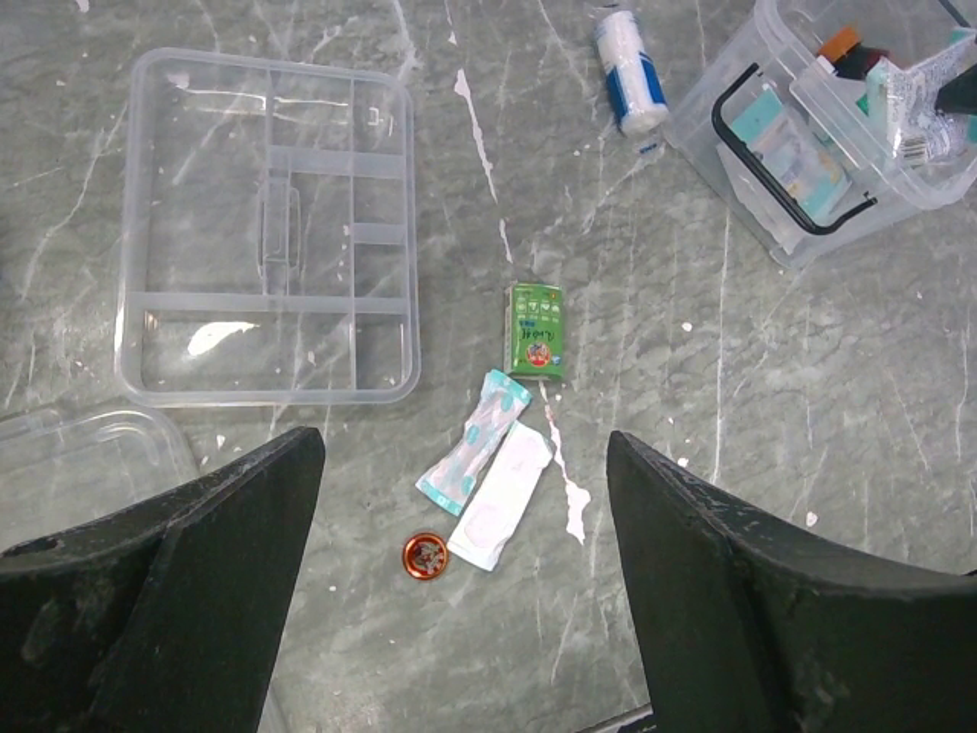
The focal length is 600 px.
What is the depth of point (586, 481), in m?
0.378
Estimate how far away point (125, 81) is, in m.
0.352
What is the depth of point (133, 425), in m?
0.317
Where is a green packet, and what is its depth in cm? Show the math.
Location: (535, 306)
Edges: (533, 377), (538, 284)
Span in pixels = √((538 − 533)² + (377 − 284)²) = 93 px
Real span ≈ 5.9 cm
Depth = focal length × real span / span in pixels = 600 × 5.9 / 93 = 38.1 cm
